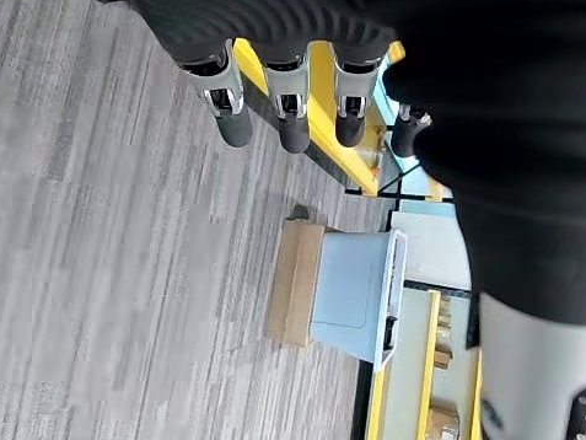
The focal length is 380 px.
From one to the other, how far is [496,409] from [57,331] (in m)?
0.727

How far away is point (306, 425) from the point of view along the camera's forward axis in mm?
1685

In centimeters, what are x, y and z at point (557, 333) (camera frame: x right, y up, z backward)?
(4.4, -1.9, -6.1)

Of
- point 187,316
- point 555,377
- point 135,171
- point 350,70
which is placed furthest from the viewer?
point 187,316

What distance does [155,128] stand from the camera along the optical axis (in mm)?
762

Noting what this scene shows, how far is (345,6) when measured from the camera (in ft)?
0.218

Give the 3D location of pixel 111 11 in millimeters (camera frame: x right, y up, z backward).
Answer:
(-293, 338, -650)

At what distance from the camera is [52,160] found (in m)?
0.608

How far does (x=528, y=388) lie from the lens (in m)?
0.068

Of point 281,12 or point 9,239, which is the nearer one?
point 281,12

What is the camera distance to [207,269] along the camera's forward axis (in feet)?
3.120

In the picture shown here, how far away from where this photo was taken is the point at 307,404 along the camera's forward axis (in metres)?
1.661

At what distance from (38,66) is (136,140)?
0.614 ft

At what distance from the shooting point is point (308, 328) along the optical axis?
120.7 centimetres

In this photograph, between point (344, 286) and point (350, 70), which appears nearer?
point (350, 70)

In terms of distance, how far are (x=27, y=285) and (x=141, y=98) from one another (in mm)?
363

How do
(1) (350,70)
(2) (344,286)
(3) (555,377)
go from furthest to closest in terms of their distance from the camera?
(2) (344,286)
(1) (350,70)
(3) (555,377)

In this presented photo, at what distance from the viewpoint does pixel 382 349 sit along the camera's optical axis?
1.150m

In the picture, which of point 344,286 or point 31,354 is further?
point 344,286

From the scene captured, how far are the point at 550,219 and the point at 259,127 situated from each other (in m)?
1.040

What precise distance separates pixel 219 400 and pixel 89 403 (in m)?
0.429

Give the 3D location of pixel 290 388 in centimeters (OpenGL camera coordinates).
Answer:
(-0.8, -65.3, -147.9)

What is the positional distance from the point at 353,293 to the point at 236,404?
0.485 meters
